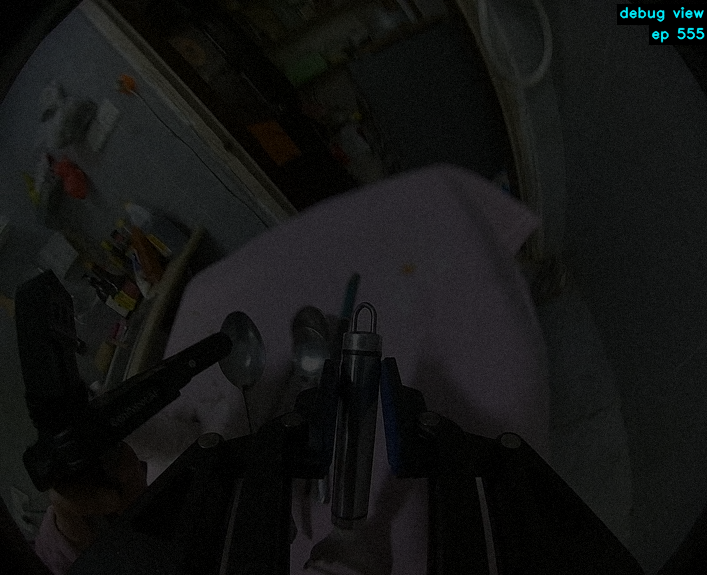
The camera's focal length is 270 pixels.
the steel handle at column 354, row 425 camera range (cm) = 11
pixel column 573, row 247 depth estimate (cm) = 68
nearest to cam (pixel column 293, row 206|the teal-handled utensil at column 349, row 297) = teal-handled utensil at column 349, row 297
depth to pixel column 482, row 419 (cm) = 13
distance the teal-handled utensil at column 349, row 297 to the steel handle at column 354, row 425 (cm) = 13
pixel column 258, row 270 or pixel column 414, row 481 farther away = pixel column 258, row 270
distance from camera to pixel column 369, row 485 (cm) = 10
